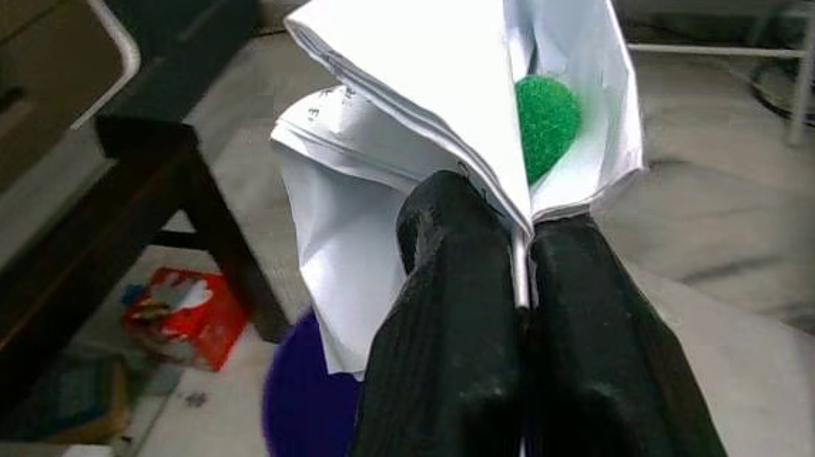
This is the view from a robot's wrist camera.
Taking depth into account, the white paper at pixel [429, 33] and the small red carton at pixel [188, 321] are 899 mm apart.
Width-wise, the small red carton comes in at 161 mm.
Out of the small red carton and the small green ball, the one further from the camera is the small red carton.
